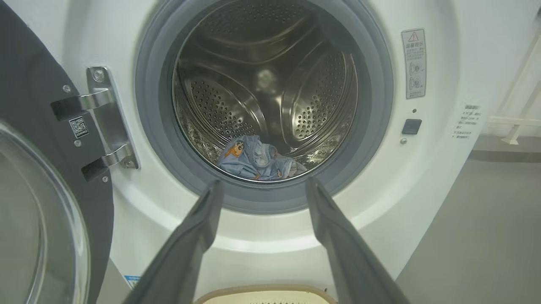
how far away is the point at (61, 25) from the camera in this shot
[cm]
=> 19.1 cm
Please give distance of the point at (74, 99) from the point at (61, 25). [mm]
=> 74 mm
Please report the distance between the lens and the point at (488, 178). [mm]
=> 959 mm
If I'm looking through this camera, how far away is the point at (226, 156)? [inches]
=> 16.3 in
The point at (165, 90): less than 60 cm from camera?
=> yes
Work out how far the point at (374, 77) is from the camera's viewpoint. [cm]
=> 23.7 cm
